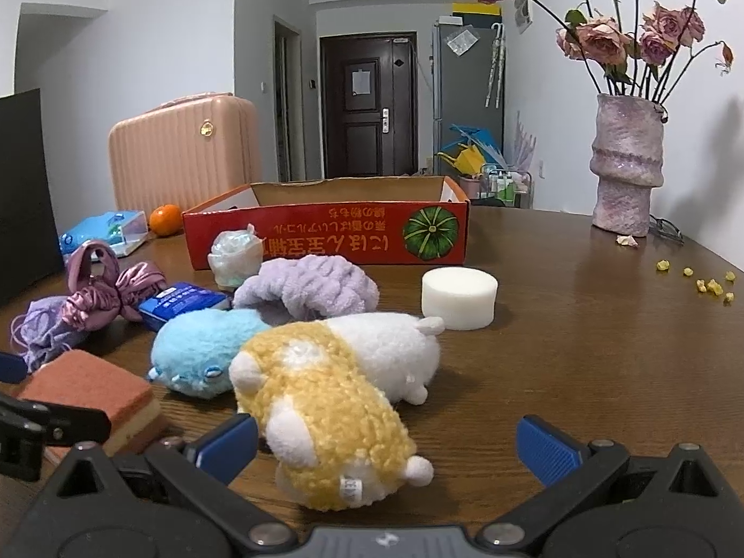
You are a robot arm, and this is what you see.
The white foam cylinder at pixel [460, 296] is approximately 6 centimetres in width.
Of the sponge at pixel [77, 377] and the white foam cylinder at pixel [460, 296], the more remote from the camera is the white foam cylinder.
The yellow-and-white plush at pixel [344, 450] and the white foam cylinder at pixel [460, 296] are 18 centimetres apart.
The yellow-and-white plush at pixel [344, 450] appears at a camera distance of 13 centimetres.
